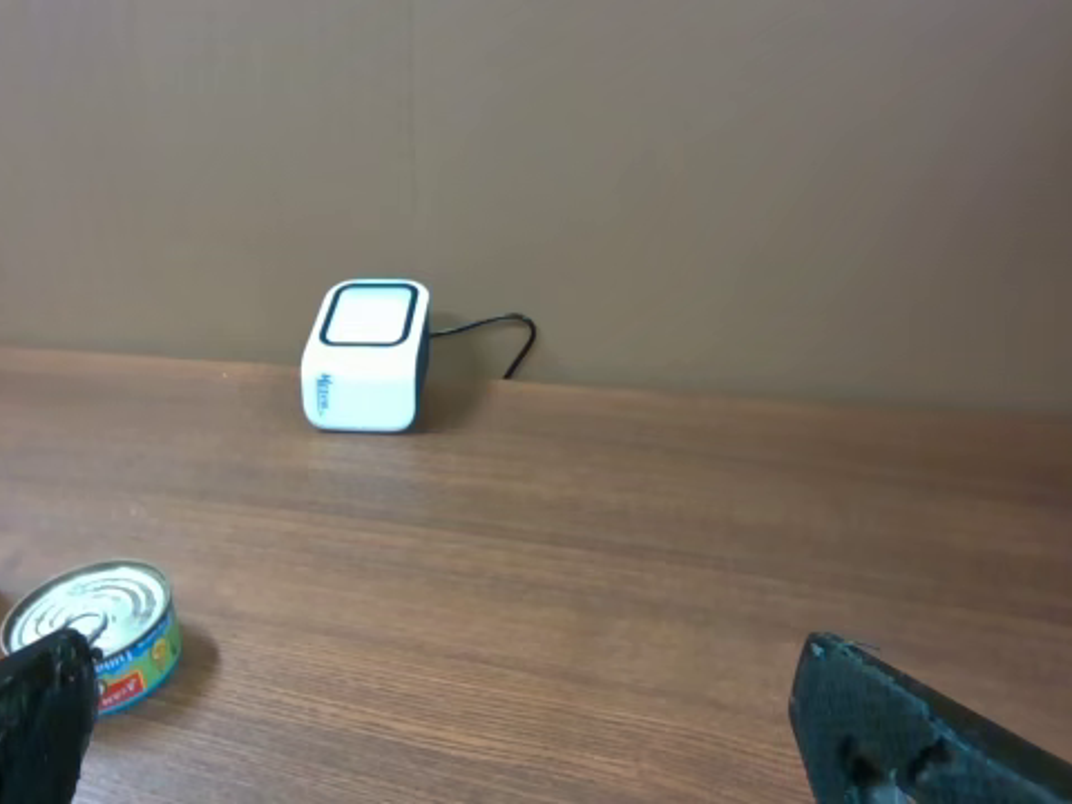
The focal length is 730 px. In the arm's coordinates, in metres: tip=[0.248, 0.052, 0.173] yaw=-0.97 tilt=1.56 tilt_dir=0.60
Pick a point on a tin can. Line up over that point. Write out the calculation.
Tin can: pixel (106, 601)
Where the gripper would land: below the image
Offset right in the image ~ -0.168 m
Offset up in the image ~ 0.199 m
Image right, in the arm's axes = (cos(yaw), sin(yaw)) = (cos(-0.97), sin(-0.97)) = (0.565, -0.825)
Image up, in the arm's axes = (-sin(yaw), cos(yaw)) = (0.825, 0.565)
Move = offset right * image right + offset up * image up = -0.168 * (0.565, -0.825) + 0.199 * (0.825, 0.565) = (0.069, 0.251) m
Goal = tip + move = (0.248, 0.052) + (0.069, 0.251) = (0.317, 0.303) m
Distance to move = sqrt(0.069**2 + 0.251**2) = 0.260 m
Lined up before moving (within 0.02 m)? 0.260 >= 0.02, so no
